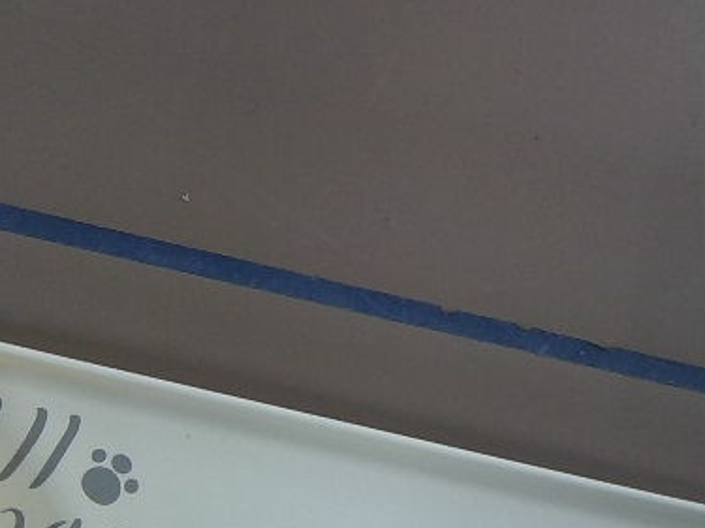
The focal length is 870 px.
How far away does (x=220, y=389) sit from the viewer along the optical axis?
12.99 inches

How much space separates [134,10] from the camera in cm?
34.8

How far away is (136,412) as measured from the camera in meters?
0.32

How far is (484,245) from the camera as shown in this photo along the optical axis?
35.0 centimetres

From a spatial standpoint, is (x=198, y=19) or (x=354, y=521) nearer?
(x=354, y=521)

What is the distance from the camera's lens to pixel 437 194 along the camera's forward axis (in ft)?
1.15

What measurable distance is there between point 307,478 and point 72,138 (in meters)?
0.16

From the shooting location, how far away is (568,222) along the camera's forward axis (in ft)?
1.16

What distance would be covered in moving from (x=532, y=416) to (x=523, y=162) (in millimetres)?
102

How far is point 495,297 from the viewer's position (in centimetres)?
34.7

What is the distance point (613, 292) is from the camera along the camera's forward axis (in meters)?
0.35

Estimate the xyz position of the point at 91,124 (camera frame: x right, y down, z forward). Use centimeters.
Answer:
(-10.1, -5.4, 34.0)

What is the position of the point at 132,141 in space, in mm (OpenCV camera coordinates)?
(-86, -48, 340)

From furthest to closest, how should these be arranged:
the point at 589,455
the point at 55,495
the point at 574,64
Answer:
the point at 574,64, the point at 589,455, the point at 55,495

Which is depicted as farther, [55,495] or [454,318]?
[454,318]

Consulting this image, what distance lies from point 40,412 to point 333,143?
0.493ft

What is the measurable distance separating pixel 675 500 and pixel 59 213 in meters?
0.26

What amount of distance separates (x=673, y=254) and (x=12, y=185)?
26.3 cm

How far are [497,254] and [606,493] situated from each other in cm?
10.0

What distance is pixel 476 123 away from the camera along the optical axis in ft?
1.17

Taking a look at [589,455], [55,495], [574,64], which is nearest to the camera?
[55,495]

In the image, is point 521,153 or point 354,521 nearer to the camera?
point 354,521

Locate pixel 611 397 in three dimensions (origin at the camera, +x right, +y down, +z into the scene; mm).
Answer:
(103, 53, 346)
